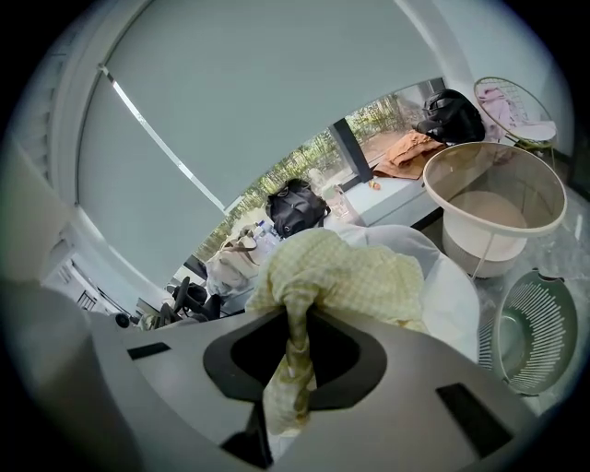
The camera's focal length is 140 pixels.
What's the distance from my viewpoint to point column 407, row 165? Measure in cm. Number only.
57.3
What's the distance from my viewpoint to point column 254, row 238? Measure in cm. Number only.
76.0
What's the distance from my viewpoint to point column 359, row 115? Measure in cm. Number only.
76.9
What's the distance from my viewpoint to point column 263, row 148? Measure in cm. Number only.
63.9
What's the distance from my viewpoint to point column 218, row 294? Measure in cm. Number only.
91.2
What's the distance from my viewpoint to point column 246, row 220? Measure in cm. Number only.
126.0
